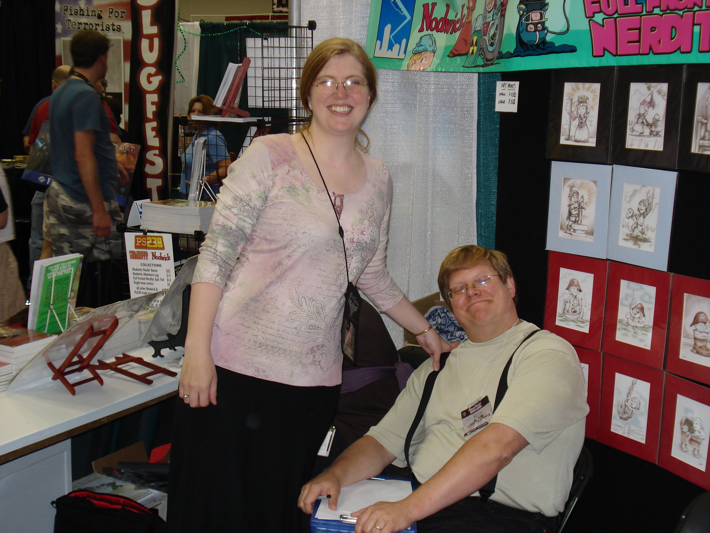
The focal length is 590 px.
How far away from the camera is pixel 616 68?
5.94 feet

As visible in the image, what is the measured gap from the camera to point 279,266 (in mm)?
1288

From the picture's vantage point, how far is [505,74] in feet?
7.11

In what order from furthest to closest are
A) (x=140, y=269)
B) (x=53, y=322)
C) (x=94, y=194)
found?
1. (x=94, y=194)
2. (x=140, y=269)
3. (x=53, y=322)

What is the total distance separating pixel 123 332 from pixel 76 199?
1.43 meters

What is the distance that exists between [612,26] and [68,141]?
2597 mm

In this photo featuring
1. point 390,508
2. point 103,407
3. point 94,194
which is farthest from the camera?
point 94,194

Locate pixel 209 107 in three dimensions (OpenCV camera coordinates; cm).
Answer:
(-104, -114, 421)

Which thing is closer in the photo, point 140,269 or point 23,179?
point 140,269

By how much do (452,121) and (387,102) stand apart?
0.31m

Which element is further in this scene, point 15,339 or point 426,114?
point 426,114

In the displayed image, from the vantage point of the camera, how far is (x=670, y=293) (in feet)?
5.79

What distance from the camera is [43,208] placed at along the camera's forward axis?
3.35m

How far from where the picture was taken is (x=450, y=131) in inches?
95.0

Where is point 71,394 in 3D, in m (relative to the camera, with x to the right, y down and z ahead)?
(-0.79, 0.36, 1.63)

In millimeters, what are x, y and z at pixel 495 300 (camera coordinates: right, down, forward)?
(363, 89, 1518)

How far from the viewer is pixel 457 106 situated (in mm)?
2373

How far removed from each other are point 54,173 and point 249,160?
2.27m

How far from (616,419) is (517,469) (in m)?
0.79

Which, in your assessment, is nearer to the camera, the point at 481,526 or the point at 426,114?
the point at 481,526

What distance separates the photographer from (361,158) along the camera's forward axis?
1.48 meters

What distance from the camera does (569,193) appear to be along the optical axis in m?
1.99

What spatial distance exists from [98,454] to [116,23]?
444 cm
